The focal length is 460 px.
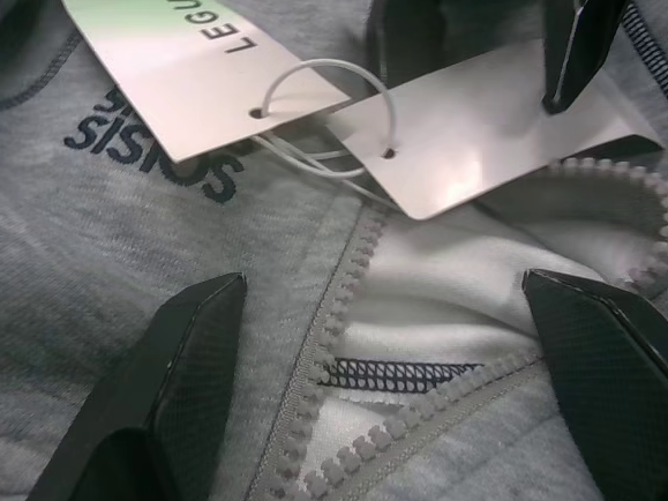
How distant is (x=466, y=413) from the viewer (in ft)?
0.28

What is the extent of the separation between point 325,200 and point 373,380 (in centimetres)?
4.6

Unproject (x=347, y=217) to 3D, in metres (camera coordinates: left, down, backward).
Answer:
(-0.003, -0.008, -0.112)

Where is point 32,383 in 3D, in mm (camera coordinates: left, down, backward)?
(49, 22, -74)

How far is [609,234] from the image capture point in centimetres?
10.4

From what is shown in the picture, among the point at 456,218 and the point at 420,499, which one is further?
the point at 456,218

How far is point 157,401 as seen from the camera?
60 mm

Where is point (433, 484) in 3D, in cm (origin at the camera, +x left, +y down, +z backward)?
(-1.8, 4.2, -8.0)

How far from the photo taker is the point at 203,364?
0.246 ft

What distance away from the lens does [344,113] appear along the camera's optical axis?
0.12 metres

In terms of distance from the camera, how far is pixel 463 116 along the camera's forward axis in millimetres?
120

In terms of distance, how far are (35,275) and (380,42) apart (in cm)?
10.9

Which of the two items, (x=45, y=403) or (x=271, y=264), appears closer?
(x=45, y=403)

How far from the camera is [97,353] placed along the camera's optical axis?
2.96 inches

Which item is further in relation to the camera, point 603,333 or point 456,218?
point 456,218

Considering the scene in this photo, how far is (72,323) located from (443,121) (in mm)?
96

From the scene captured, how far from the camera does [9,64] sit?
0.12 m

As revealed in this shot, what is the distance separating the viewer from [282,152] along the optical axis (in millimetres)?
113

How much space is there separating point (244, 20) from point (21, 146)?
2.95 inches

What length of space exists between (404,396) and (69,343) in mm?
62

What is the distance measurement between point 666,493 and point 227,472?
6.7 centimetres
